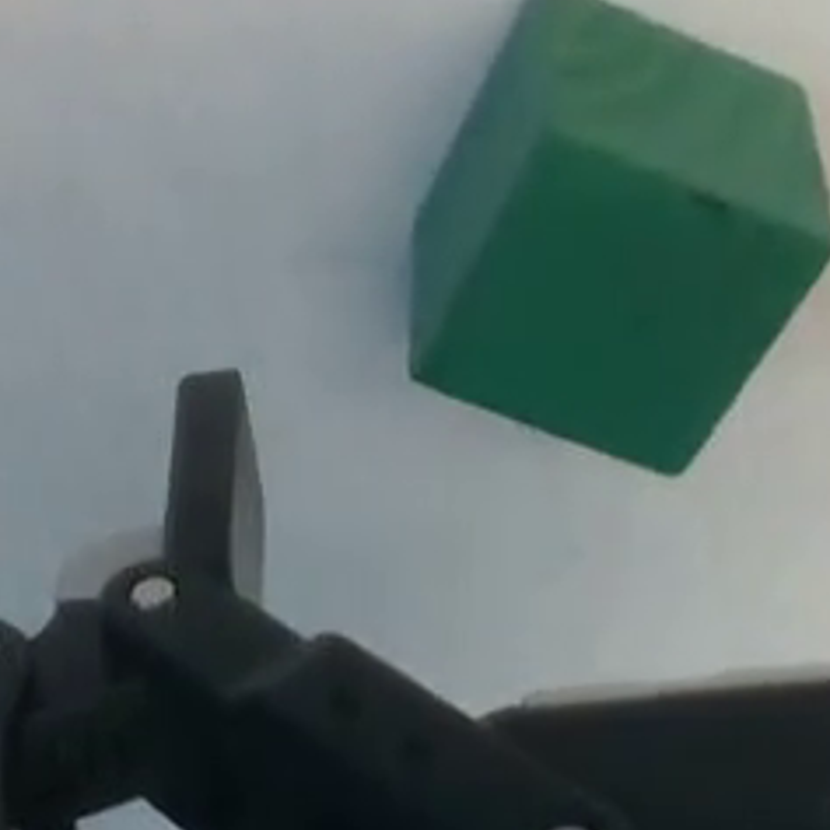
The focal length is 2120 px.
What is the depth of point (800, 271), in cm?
31.5
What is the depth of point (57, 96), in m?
0.364
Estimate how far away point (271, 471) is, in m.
0.415
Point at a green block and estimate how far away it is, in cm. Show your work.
Location: (628, 222)
Opposite edges: (543, 426), (706, 46)
Apparent span = sqrt((706 - 543)^2 + (426 - 46)^2) = 413 px
Actual span: about 6.6 cm
Distance = focal length * actual span / apparent span = 2120 * 6.6 / 413 = 33.9 cm
